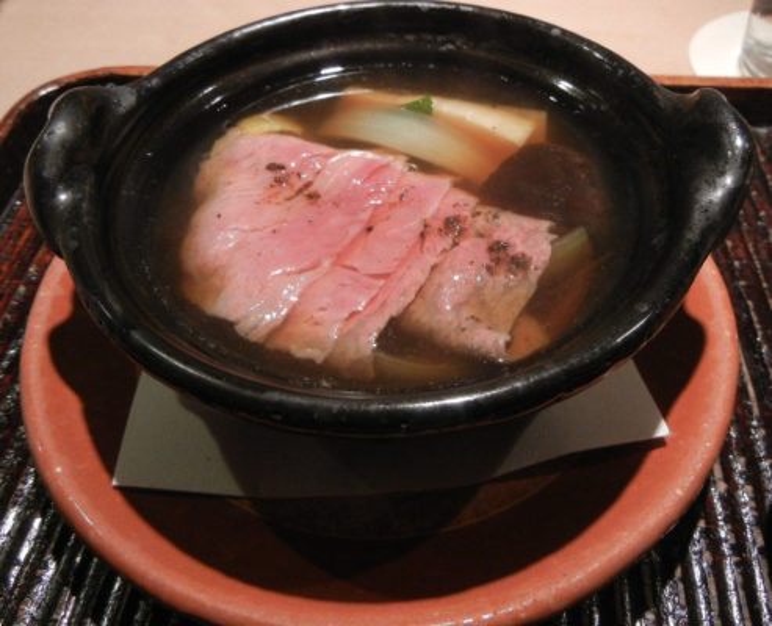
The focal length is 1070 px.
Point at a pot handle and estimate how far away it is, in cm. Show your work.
Position in the image: (72, 158)
Opposite edges: (43, 235), (101, 86)
Apparent size = √((101 - 43)² + (235 - 86)²) = 160 px
Real size ≈ 3.5 cm
Distance from the camera = focal length · real size / apparent size = 1070 · 3.5 / 160 = 23.4 cm
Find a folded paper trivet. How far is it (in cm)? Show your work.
Position in the image: (362, 462)
Opposite edges: (118, 462), (663, 429)
Apparent size = √((663 - 118)² + (462 - 429)²) = 546 px
Real size ≈ 12.5 cm
Distance from the camera = focal length · real size / apparent size = 1070 · 12.5 / 546 = 24.5 cm
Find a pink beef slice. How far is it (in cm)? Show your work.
Position in the image: (274, 223)
Opposite edges: (193, 301), (356, 151)
Apparent size = √((356 - 193)² + (301 - 151)²) = 222 px
Real size ≈ 5.5 cm
Distance from the camera = focal length · real size / apparent size = 1070 · 5.5 / 222 = 26.5 cm
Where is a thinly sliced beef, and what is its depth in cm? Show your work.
Position in the image: (351, 254)
Opposite edges: (191, 223), (533, 285)
Apparent size = √((533 - 191)² + (285 - 223)²) = 348 px
Real size ≈ 8.3 cm
Distance from the camera = focal length · real size / apparent size = 1070 · 8.3 / 348 = 25.5 cm
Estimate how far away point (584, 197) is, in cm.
26.5
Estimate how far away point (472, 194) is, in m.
0.27
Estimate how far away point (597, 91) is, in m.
0.27
